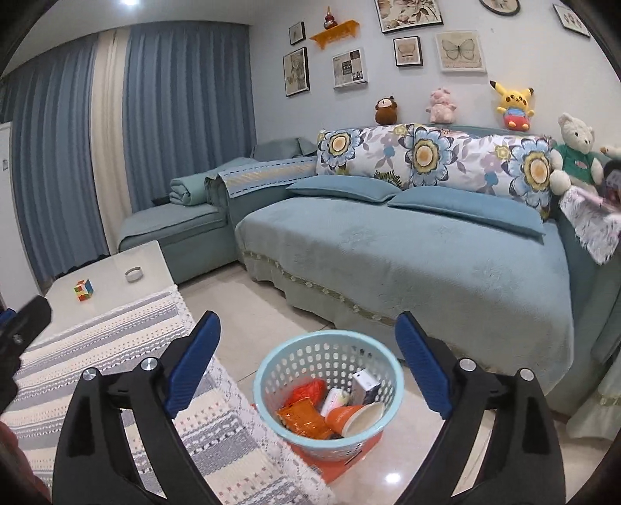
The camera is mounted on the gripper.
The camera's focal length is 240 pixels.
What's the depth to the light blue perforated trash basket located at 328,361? 52.3 cm, roughly.
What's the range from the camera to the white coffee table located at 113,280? That's 67.8 cm.
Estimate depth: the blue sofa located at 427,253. About 61.5 cm.
